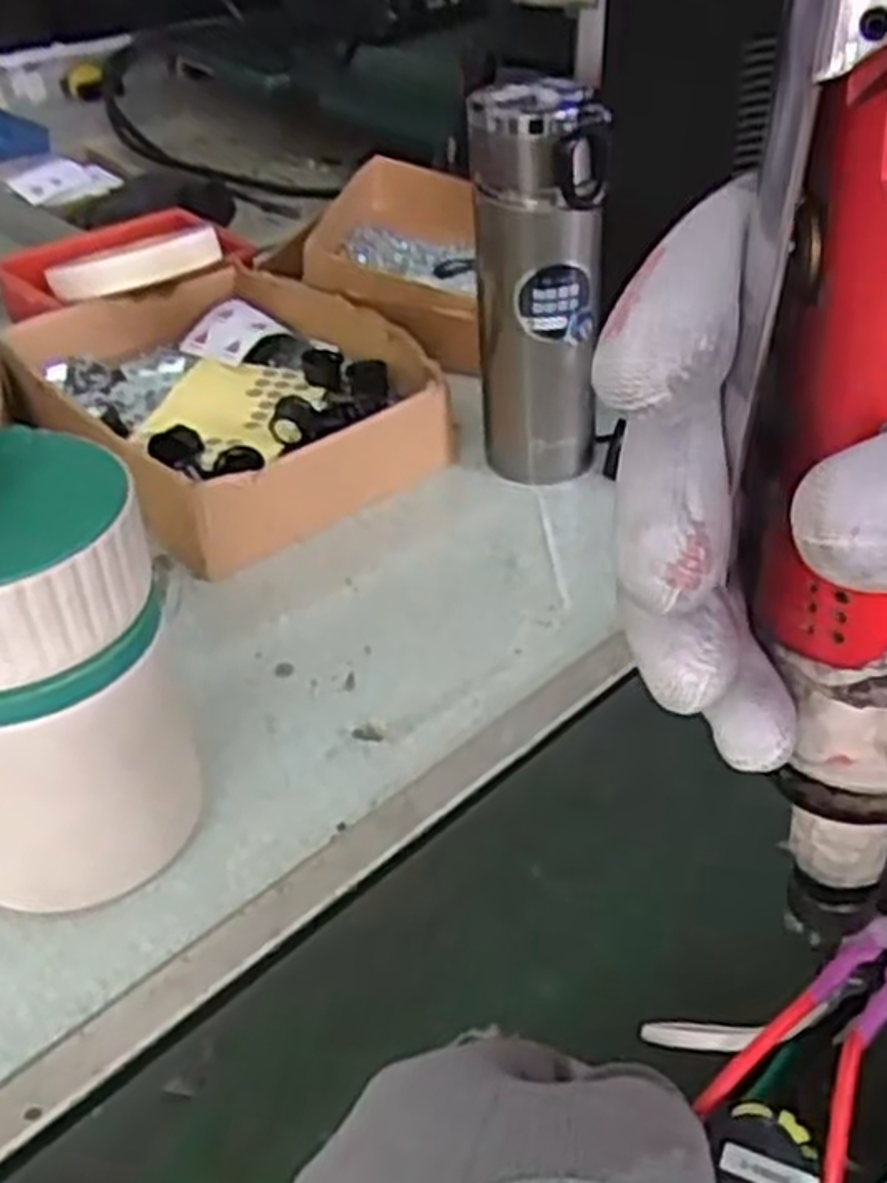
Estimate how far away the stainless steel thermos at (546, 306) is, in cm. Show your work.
Edge pixels: (538, 76), (538, 485)
True size across the view ~ 21.5 cm
Size in pixels = 485 - 76 = 409 px
Focal length ~ 1130 px
Distance from the camera = focal length * true size / size in pixels = 1130 * 21.5 / 409 = 59.4 cm
